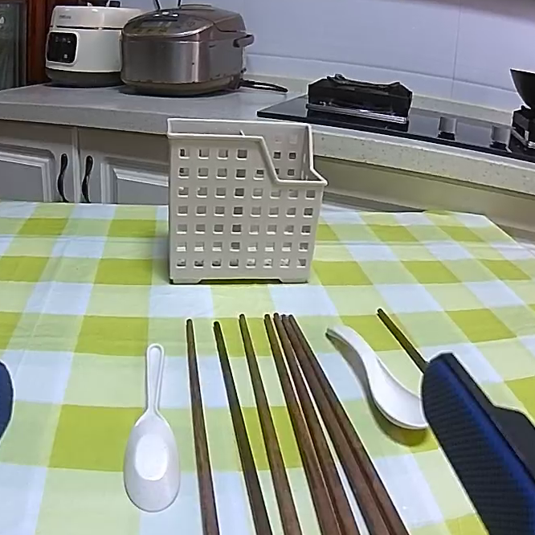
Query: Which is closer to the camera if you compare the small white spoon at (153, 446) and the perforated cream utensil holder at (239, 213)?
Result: It looks like the small white spoon is nearer.
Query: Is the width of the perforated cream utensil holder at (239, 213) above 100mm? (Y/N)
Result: Y.
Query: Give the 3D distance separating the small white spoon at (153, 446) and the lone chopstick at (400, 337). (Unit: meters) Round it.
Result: Somewhere around 0.24m.
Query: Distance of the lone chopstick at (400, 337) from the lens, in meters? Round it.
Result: Around 0.40m.
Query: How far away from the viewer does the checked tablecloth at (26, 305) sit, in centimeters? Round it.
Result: I'd estimate 42cm.
